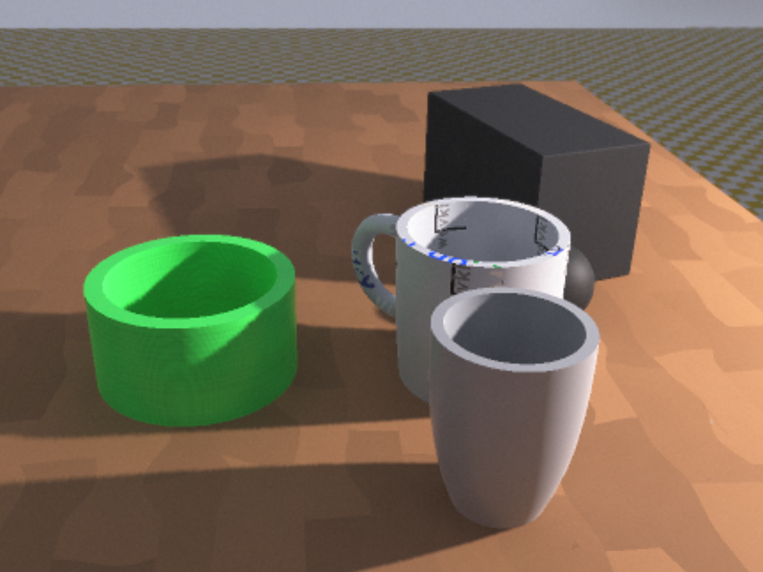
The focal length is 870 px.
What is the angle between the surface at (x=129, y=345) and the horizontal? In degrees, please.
90°.
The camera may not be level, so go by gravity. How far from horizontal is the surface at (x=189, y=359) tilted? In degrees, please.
90°.
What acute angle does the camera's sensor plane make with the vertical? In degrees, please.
27°.
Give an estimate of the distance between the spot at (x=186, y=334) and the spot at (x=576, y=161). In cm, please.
22.6 centimetres.
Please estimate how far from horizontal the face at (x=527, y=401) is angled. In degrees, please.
89°.
